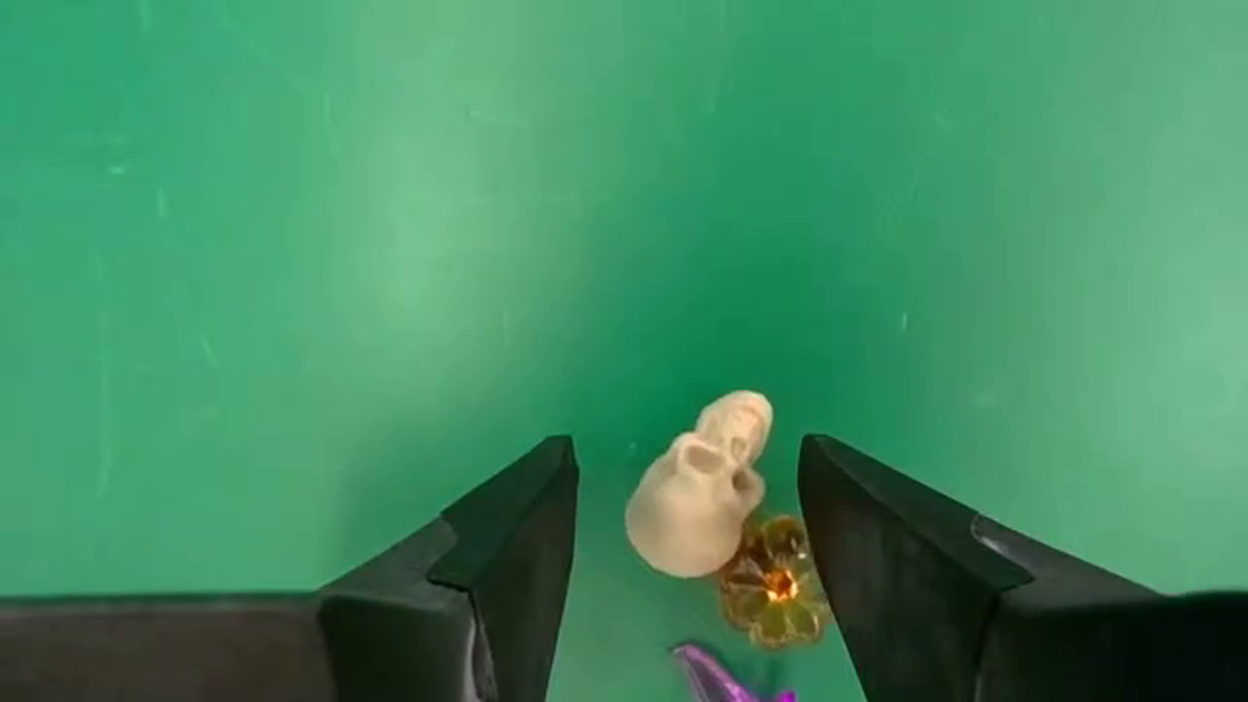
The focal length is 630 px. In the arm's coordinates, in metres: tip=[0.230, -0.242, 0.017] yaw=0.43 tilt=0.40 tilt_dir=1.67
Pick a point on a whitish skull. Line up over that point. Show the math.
Whitish skull: at (695, 502)
Where the gripper would land: (688, 466)
Gap right in the picture ≈ 0.001 m
Gap up in the picture ≈ -0.006 m
Picture right, in the arm's axes = (cos(yaw), sin(yaw)) = (cos(0.43), sin(0.43)) = (0.909, 0.417)
Picture up, in the arm's axes = (-sin(yaw), cos(yaw)) = (-0.417, 0.909)
Move = gap right × picture right + gap up × picture up = 0.001 × (0.909, 0.417) + (-0.006) × (-0.417, 0.909) = (0.003, -0.005) m
Goal = tip + move = (0.230, -0.242) + (0.003, -0.005) = (0.233, -0.247) m
Length of the move = √(0.003² + (-0.005)²) = 0.006 m
Already lined up (within 0.02 m)? 0.006 < 0.02, so yes
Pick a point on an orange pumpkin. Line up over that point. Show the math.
Orange pumpkin: at (775, 589)
Where the gripper would land: (688, 466)
Gap right in the picture ≈ 0.018 m
Gap up in the picture ≈ -0.024 m
Picture right, in the arm's axes = (cos(yaw), sin(yaw)) = (cos(0.43), sin(0.43)) = (0.909, 0.417)
Picture up, in the arm's axes = (-sin(yaw), cos(yaw)) = (-0.417, 0.909)
Move = gap right × picture right + gap up × picture up = 0.018 × (0.909, 0.417) + (-0.024) × (-0.417, 0.909) = (0.026, -0.014) m
Goal = tip + move = (0.230, -0.242) + (0.026, -0.014) = (0.256, -0.256) m
Length of the move = √(0.026² + (-0.014)²) = 0.030 m
Already lined up (within 0.02 m)? 0.030 ≥ 0.02, so no
